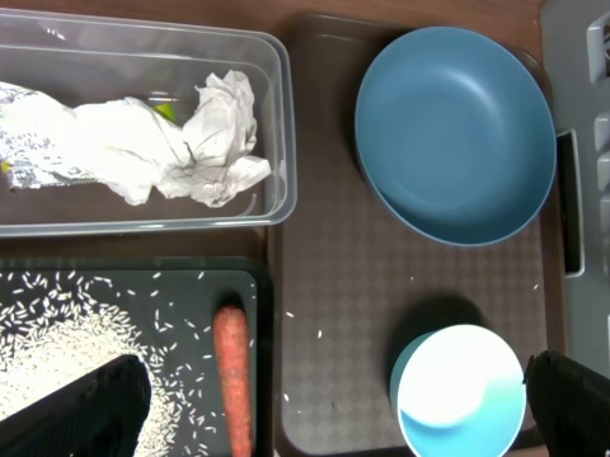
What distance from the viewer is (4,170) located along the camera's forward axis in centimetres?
32.3

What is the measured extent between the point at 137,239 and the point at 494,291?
33.7cm

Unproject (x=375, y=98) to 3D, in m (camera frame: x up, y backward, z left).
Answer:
(0.123, -0.387, -0.067)

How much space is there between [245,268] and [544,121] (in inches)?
12.30

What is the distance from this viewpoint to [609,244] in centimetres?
37.5

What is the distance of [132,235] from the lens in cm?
34.3

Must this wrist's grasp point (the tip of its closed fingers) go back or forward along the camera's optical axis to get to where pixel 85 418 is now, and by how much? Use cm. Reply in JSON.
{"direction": "back", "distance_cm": 1.8}

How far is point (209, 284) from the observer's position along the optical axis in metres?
0.351

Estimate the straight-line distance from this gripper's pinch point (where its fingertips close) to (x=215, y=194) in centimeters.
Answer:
25.5

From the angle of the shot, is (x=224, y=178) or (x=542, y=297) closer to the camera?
(x=224, y=178)

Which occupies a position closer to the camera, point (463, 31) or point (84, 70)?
point (84, 70)

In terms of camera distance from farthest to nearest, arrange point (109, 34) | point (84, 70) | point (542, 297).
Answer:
point (542, 297), point (84, 70), point (109, 34)

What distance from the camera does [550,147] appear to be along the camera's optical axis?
376 mm

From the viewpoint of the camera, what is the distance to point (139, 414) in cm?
9.7

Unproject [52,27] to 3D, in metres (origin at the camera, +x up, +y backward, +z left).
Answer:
(0.125, -0.266, 0.156)

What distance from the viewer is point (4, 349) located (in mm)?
317

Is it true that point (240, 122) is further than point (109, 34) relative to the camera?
Yes

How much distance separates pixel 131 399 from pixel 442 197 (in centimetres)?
36.1

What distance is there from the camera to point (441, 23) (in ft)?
1.409

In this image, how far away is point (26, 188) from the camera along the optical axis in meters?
0.333

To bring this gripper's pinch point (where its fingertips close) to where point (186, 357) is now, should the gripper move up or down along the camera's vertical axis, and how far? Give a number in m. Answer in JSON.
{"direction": "down", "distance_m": 0.071}

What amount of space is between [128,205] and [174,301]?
0.087m

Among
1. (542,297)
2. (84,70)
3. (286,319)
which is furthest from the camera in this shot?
(542,297)

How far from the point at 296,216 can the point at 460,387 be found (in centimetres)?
22.4

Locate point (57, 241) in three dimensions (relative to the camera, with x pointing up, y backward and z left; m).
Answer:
(-0.010, -0.332, 0.191)

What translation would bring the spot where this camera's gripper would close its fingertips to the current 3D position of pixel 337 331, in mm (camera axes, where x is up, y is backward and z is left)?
(-59, -274, -24)

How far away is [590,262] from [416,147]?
211mm
